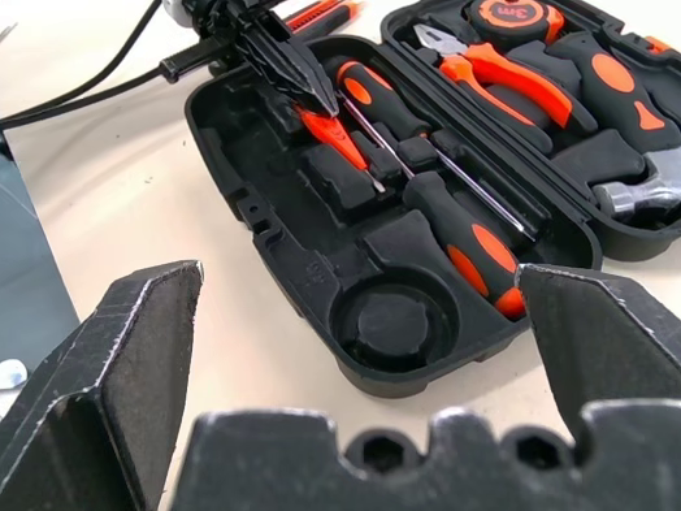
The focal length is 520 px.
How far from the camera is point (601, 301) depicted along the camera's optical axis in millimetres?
77

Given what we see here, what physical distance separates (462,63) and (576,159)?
10.1cm

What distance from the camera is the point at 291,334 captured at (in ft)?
0.842

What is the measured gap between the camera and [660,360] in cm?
6.4

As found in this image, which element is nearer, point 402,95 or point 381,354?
point 381,354

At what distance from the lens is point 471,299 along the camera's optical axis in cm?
23.4

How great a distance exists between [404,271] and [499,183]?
7.9 cm

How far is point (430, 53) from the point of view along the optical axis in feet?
1.158

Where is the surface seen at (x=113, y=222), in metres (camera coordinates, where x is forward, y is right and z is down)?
(0.307, -0.135, -0.020)

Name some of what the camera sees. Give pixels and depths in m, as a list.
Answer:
- orange-and-black utility knife [321, 12]: 0.429 m

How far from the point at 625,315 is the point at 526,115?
275 mm

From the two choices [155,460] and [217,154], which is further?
[217,154]

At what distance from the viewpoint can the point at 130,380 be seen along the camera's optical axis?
0.214 ft

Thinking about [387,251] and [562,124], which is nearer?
[387,251]

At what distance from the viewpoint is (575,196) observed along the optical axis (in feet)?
0.871

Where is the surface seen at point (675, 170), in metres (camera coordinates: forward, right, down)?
(0.278, 0.177, -0.045)

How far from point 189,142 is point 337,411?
21.1 centimetres

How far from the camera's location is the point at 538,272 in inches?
3.85
